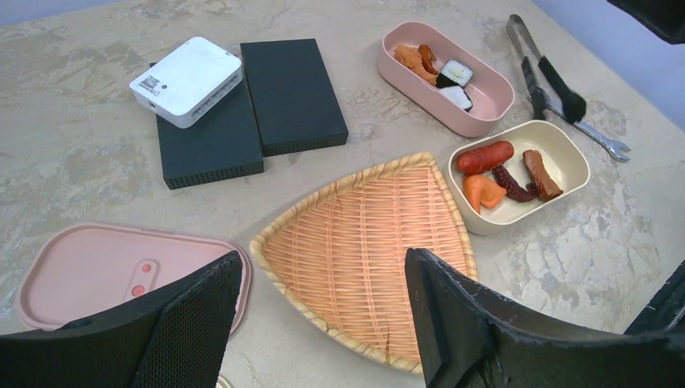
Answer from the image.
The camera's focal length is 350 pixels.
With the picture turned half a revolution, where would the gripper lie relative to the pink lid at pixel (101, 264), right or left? left
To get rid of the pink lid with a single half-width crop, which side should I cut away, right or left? left
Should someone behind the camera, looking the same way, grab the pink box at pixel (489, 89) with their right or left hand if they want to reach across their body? left
